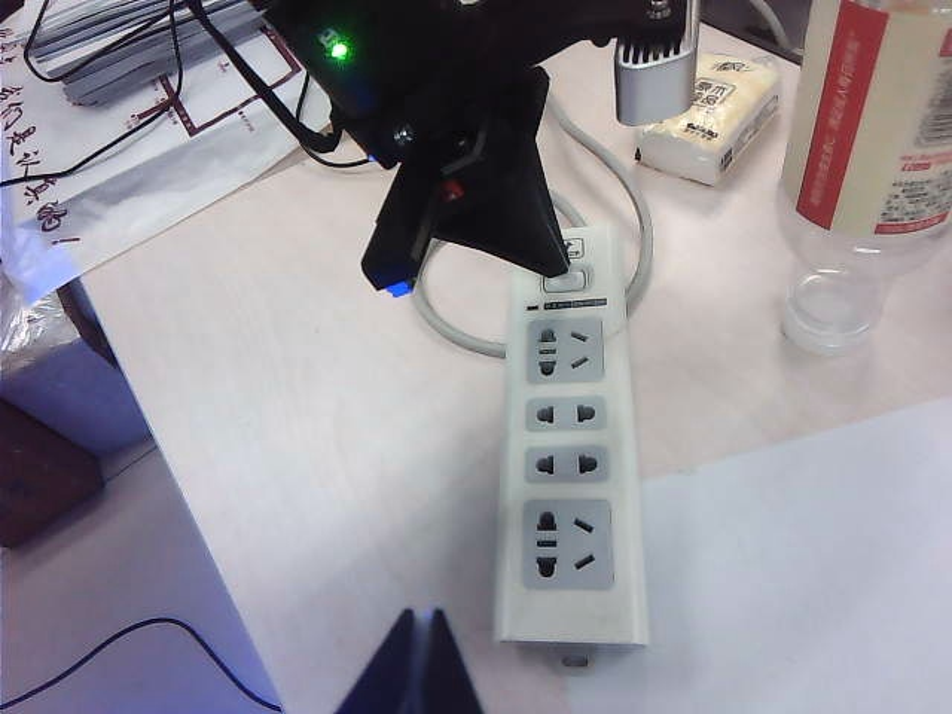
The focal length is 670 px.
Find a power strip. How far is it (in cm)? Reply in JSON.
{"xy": [570, 564], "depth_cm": 25.7}
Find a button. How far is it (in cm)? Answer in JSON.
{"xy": [573, 281], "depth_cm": 32.5}
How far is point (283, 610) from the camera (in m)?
0.31
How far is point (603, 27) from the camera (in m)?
0.19
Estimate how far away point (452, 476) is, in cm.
32.8
